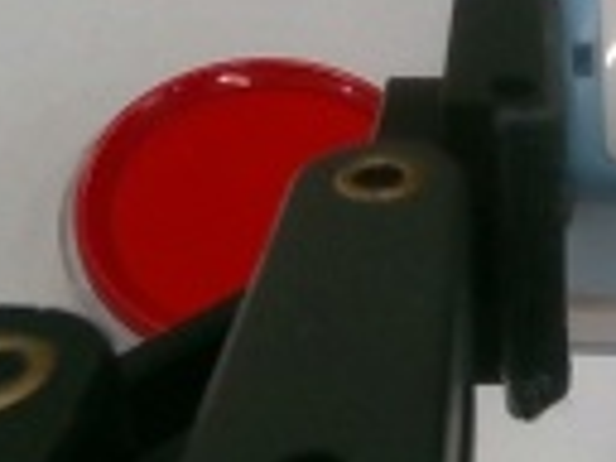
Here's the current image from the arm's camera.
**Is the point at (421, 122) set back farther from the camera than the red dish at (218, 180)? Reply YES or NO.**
NO

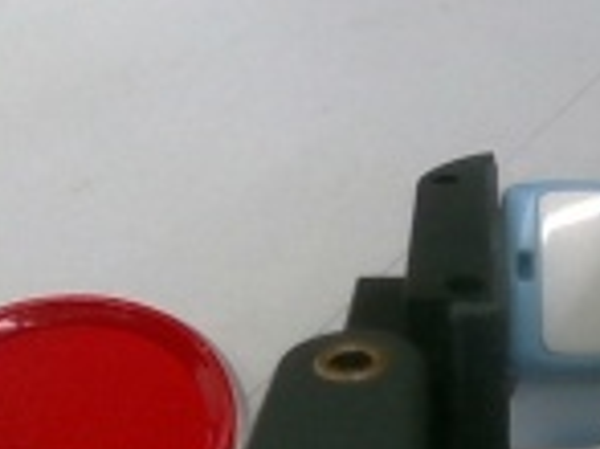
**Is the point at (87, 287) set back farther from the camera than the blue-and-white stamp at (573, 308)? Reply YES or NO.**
YES

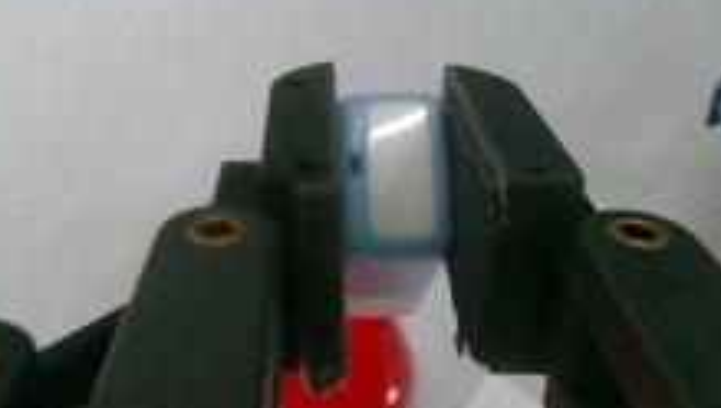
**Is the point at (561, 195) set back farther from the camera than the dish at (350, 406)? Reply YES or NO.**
NO

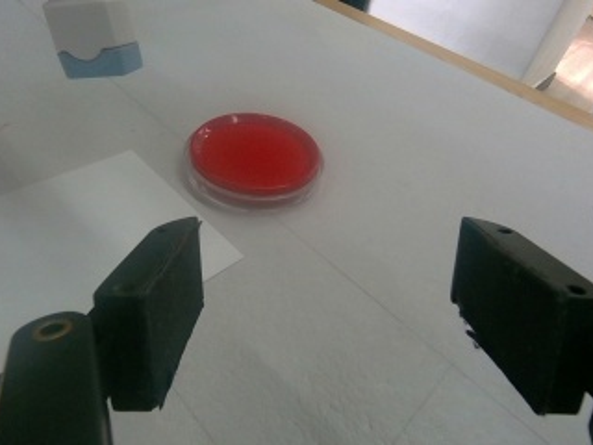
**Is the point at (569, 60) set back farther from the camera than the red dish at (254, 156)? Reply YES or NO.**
YES

